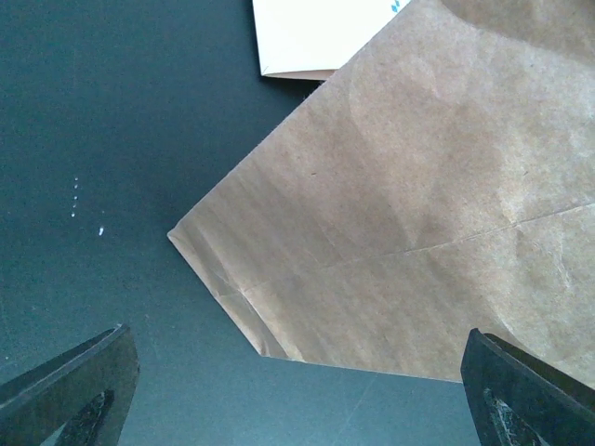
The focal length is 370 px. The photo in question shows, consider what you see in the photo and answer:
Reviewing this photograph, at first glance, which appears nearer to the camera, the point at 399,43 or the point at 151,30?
the point at 399,43

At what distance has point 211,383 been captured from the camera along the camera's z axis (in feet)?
0.859

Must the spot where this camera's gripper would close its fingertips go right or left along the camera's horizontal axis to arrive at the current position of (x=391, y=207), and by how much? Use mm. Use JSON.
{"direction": "right", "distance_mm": 29}

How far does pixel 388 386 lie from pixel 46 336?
276 millimetres

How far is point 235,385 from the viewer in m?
0.270

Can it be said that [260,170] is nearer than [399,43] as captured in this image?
No

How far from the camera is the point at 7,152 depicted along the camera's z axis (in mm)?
241

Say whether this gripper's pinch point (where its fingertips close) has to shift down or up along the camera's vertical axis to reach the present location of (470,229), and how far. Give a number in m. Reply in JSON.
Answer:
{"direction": "up", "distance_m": 0.032}

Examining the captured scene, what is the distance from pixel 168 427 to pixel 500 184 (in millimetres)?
251

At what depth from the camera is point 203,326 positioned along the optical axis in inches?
10.66

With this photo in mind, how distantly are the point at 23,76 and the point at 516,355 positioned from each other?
33.2cm

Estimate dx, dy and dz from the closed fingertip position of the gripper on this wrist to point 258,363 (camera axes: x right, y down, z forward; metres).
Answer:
(-0.031, 0.074, 0.188)

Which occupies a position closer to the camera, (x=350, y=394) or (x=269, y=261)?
(x=269, y=261)

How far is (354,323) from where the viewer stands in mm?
171

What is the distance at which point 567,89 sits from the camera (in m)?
0.071

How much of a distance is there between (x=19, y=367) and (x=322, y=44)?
1.188ft

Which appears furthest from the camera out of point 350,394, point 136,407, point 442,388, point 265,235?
point 442,388

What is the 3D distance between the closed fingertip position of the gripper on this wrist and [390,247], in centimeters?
5.2

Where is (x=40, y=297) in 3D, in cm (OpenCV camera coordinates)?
(-16.3, 4.5, 22.7)

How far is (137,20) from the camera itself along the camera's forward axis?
316 mm

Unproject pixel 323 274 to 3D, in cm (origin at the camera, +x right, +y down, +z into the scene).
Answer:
(1.2, 2.2, 16.7)

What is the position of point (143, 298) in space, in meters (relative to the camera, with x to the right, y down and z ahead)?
(-0.109, 0.051, 0.256)

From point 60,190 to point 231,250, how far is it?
0.447 feet

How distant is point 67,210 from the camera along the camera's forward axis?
0.248 m

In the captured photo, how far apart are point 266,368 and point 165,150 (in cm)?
19.2

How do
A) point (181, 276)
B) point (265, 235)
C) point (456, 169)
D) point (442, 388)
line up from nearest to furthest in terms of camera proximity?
point (456, 169)
point (265, 235)
point (181, 276)
point (442, 388)

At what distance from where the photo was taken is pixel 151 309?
0.256m
